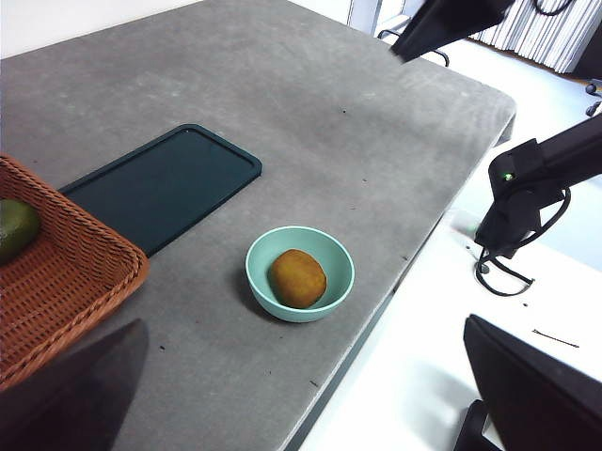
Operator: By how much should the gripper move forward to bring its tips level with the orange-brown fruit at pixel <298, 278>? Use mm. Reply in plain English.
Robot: Only counting the approach direction, the orange-brown fruit at pixel <298, 278> is forward of the fingertip plane by 312 millimeters.
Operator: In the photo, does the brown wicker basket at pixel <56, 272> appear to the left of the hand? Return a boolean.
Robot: True
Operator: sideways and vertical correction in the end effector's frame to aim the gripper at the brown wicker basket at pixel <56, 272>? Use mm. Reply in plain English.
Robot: The sideways and vertical offset from the gripper's axis to the brown wicker basket at pixel <56, 272> is 272 millimeters to the left and 139 millimeters down.
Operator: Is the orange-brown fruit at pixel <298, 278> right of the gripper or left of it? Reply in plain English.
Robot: Measured against the claw, the orange-brown fruit at pixel <298, 278> lies left.
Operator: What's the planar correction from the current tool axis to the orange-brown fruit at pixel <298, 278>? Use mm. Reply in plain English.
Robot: The in-plane displacement from the gripper axis to the orange-brown fruit at pixel <298, 278> amounts to 12 millimeters to the left and 146 millimeters down.
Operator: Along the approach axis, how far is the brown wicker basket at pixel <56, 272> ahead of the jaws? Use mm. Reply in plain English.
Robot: Only counting the approach direction, the brown wicker basket at pixel <56, 272> is forward of the fingertip plane by 312 millimeters.
